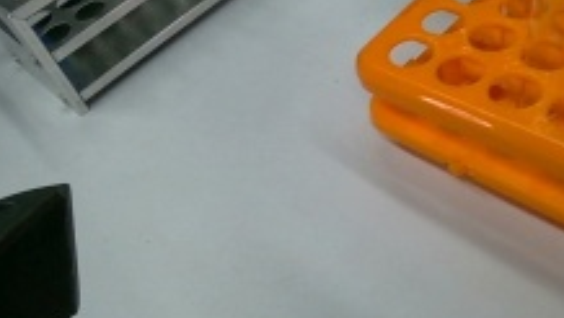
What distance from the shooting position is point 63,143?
32.0 centimetres

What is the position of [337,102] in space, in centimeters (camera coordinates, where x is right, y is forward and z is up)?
(2.8, 28.7, 2.9)

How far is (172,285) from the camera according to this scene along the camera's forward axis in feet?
0.787

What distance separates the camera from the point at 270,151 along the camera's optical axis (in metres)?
0.276

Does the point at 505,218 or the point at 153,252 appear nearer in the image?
the point at 505,218

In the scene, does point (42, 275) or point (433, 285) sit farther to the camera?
point (433, 285)

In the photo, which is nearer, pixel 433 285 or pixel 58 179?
pixel 433 285

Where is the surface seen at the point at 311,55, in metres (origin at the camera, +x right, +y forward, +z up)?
(0.017, 0.315, 0.058)

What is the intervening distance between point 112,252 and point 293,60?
14.1 cm

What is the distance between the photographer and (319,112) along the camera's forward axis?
0.285 metres

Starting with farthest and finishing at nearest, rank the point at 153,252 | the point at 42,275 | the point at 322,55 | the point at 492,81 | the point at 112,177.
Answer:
1. the point at 322,55
2. the point at 112,177
3. the point at 153,252
4. the point at 492,81
5. the point at 42,275

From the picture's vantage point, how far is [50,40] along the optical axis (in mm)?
311

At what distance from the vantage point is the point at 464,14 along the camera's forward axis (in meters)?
0.232

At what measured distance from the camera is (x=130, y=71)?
0.349m

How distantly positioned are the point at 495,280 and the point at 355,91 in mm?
121

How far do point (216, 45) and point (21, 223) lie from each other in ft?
0.910

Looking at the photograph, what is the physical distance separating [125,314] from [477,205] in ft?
0.499

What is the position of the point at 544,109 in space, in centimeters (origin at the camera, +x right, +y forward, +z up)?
(8.9, 18.9, 1.7)

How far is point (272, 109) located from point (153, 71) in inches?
3.62

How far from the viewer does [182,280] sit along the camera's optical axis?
240 millimetres

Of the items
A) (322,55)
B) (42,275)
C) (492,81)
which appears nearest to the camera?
(42,275)

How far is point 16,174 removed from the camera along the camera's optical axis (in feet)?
1.025

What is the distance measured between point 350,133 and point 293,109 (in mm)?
36
